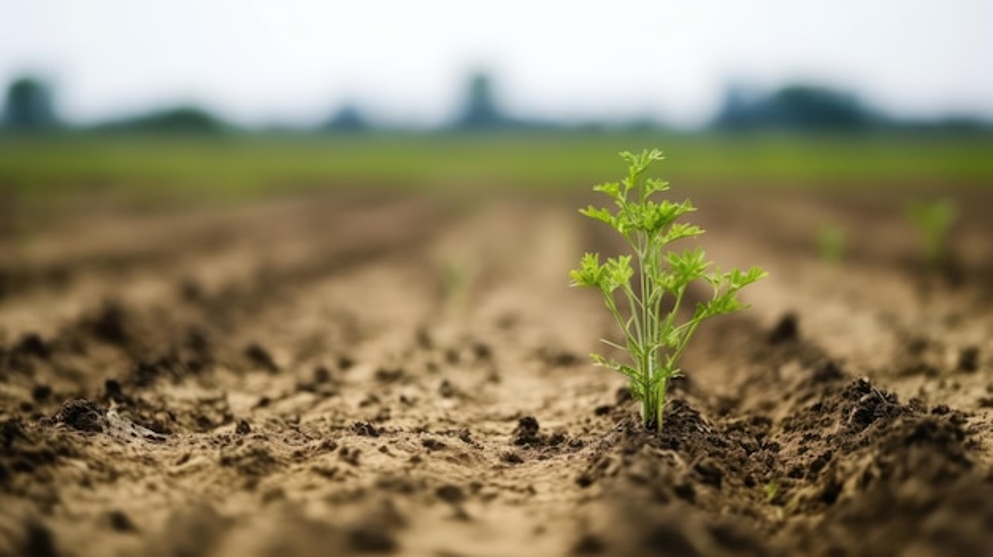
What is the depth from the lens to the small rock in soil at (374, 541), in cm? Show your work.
Edges: (347, 539), (396, 542)
Actual size parallel to the image plane ≈ 18.7 cm
Size in the image = sqrt((396 - 347)^2 + (542 - 539)^2) = 49 px
Focal length ≈ 690 px
Distance = focal length * actual size / size in the image = 690 * 18.7 / 49 = 263.3 cm
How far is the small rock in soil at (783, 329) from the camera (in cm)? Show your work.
Edges: (785, 311), (785, 341)
Actual size parallel to the image plane ≈ 28.0 cm
Size in the image = 341 - 311 = 30 px
Distance = focal length * actual size / size in the image = 690 * 28.0 / 30 = 644.0 cm
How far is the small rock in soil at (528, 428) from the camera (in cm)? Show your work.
Edges: (526, 415), (526, 444)
Actual size parallel to the image plane ≈ 18.2 cm
Size in the image = 444 - 415 = 29 px
Distance = focal length * actual size / size in the image = 690 * 18.2 / 29 = 433.0 cm
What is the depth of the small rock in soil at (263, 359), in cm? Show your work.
Edges: (248, 345), (277, 372)
Actual size parallel to the image plane ≈ 36.4 cm
Size in the image = sqrt((277 - 248)^2 + (372 - 345)^2) = 40 px
Distance = focal length * actual size / size in the image = 690 * 36.4 / 40 = 627.9 cm
